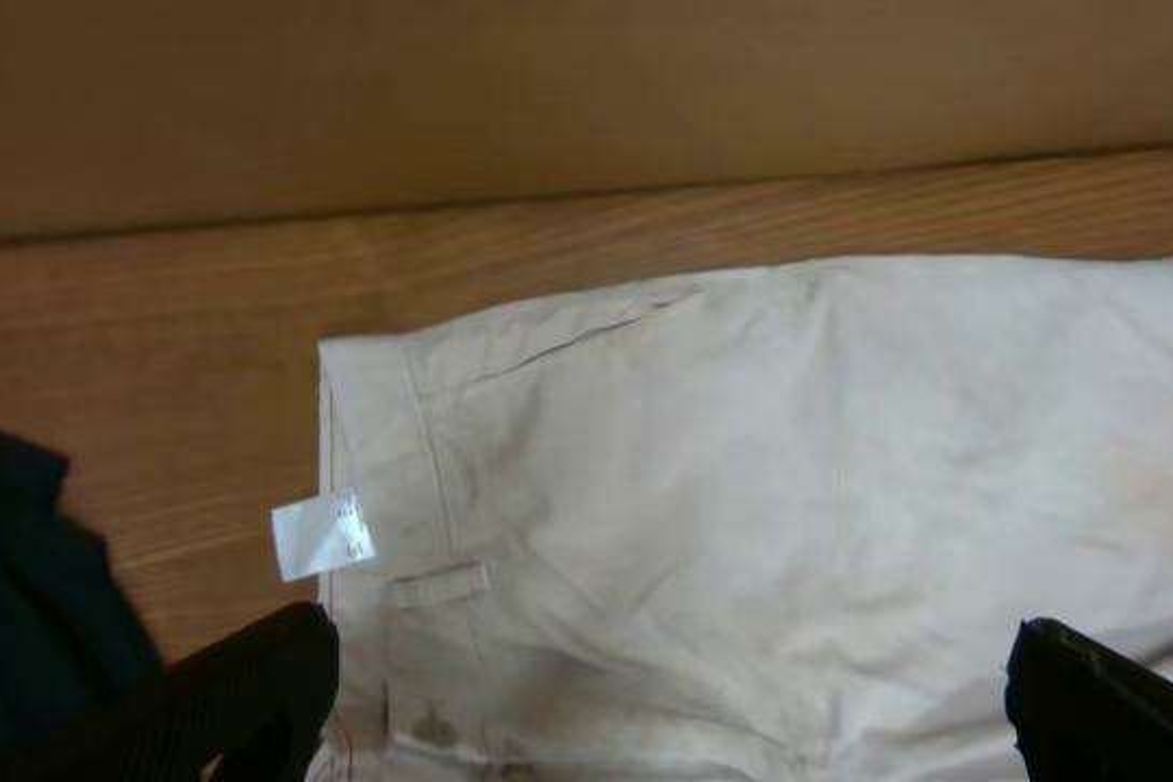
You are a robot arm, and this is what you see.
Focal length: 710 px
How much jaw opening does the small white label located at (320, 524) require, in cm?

4.2 cm.

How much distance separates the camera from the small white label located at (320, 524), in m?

0.350 m.

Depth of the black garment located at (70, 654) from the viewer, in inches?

12.3 in.

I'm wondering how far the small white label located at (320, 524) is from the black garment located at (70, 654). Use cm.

11.4 cm.

